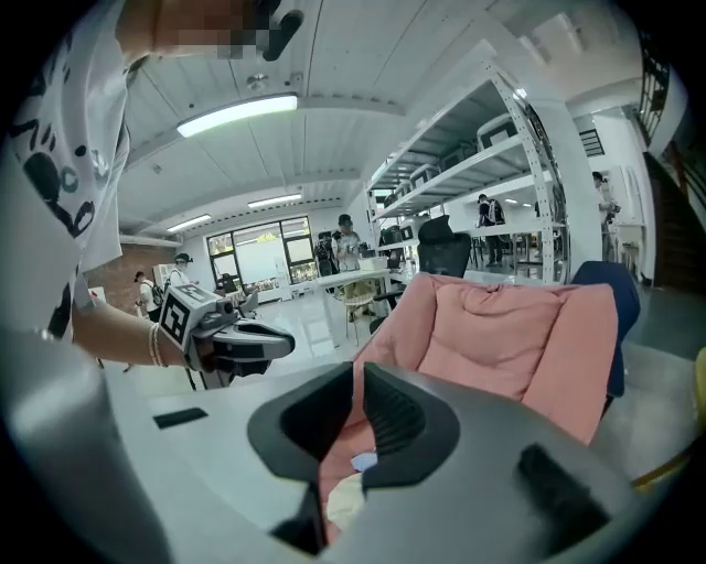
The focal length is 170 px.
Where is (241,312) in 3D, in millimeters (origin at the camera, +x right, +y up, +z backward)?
(-1596, -401, -2023)

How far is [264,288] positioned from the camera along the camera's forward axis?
201.37 inches

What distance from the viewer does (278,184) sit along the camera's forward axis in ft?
9.962

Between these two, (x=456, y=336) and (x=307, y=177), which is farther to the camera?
(x=307, y=177)

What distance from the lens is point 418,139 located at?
41.66 inches

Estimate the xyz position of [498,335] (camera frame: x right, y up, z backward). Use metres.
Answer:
(0.363, -0.134, -0.345)

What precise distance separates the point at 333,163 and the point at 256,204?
1950mm

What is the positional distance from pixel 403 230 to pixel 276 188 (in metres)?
3.053

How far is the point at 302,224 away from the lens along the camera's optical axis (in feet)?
16.211

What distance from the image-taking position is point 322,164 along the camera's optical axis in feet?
9.738

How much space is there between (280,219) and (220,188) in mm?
2202

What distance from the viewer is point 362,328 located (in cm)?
230.3

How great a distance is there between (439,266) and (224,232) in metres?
5.981

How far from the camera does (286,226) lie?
189.96 inches

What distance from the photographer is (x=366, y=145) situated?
2.553 meters

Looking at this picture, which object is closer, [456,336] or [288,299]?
[456,336]

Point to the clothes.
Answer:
(346, 498)

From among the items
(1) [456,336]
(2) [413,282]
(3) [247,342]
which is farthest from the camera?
(2) [413,282]
